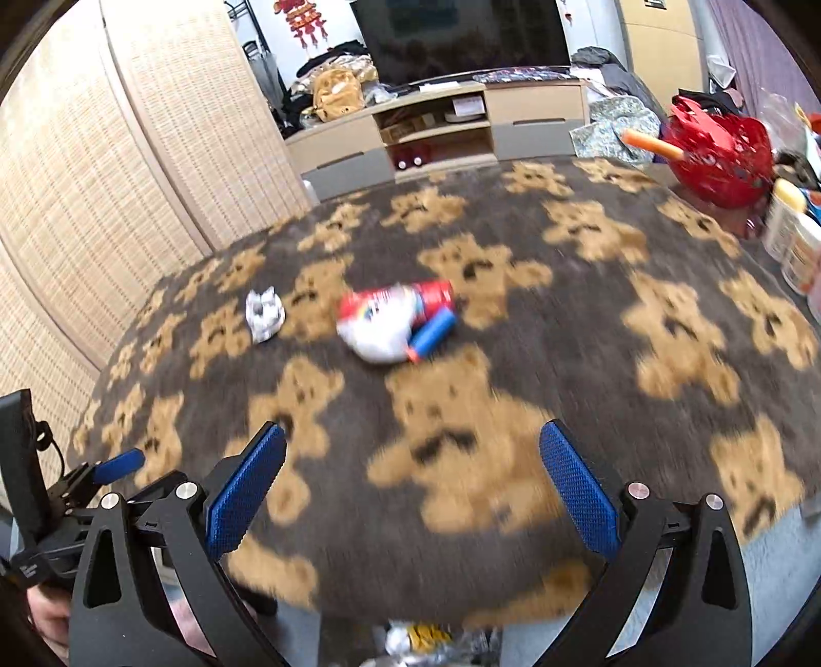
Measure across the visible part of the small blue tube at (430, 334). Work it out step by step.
True size ≈ 4.6 cm
Endpoints: (409, 358), (452, 311)
Size in pixels = √((452 - 409)² + (358 - 311)²) = 64 px
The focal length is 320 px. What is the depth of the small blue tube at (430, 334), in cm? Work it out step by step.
Distance = focal length × true size / size in pixels = 320 × 4.6 / 64 = 23.0 cm
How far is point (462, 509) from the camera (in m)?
0.15
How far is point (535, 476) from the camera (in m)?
0.15
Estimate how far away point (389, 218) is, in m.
0.40
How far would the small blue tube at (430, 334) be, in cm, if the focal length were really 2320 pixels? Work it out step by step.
Distance = focal length × true size / size in pixels = 2320 × 4.6 / 64 = 166.8 cm
